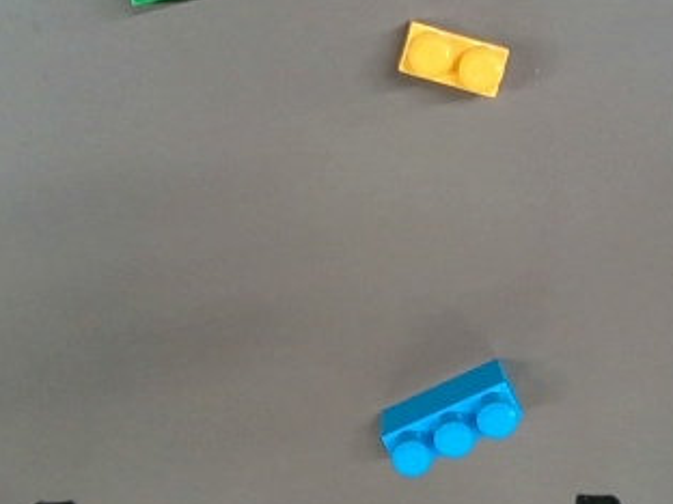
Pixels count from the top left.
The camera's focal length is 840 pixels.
**Question:** Which way should the yellow block at pixel column 447, row 59 be pushed to move it toward the nearest side edge of the photo, right or left?
**Answer:** right

**Question:** If I add a logo on one half, which half makes it overlap the yellow block at pixel column 447, row 59, left or right?
**Answer:** right

